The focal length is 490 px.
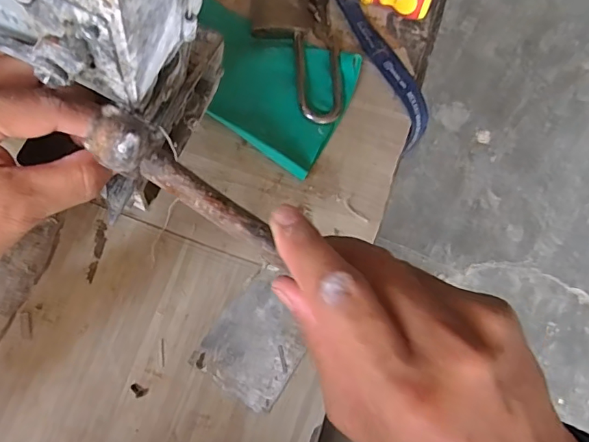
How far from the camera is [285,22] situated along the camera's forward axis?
426 mm

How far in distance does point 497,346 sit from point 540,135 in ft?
3.136

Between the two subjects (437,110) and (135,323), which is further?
(437,110)

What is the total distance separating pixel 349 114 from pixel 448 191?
1.925 feet

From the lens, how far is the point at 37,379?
33.0 centimetres

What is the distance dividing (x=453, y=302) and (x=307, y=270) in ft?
0.172

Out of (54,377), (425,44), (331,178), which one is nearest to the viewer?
(54,377)

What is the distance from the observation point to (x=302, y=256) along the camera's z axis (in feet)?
0.579

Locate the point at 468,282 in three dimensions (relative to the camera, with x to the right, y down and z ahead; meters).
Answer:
(0.305, 0.109, 0.921)

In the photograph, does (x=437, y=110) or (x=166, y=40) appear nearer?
(x=166, y=40)

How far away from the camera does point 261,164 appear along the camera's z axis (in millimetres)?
405

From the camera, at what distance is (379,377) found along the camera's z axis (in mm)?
159

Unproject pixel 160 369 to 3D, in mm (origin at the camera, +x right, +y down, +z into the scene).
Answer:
(-98, 107, 347)

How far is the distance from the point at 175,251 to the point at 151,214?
3.5cm

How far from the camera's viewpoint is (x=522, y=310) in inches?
35.75

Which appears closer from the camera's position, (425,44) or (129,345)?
(129,345)

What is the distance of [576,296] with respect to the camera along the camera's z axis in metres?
0.935

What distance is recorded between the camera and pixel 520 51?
1054 millimetres

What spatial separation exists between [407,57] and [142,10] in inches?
14.25

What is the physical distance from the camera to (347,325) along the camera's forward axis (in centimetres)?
16.3

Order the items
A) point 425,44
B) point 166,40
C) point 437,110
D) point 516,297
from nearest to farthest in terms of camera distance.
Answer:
point 166,40
point 425,44
point 516,297
point 437,110

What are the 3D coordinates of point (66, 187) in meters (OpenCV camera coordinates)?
(-0.098, -0.015, 0.200)

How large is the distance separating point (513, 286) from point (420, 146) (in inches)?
11.81
